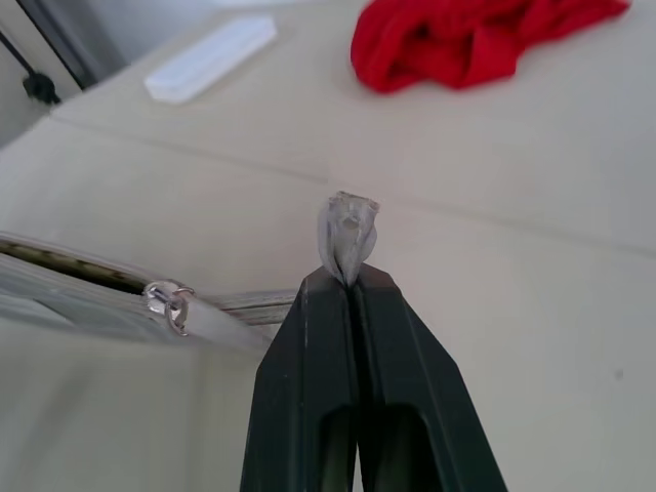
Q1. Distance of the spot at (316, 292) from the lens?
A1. 7.5cm.

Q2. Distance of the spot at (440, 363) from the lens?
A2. 6.4cm.

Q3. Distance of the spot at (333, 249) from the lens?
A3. 8.8cm.

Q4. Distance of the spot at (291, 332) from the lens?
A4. 6.9cm.

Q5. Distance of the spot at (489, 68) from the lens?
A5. 34.1cm.

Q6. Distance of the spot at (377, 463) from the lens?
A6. 6.4cm.

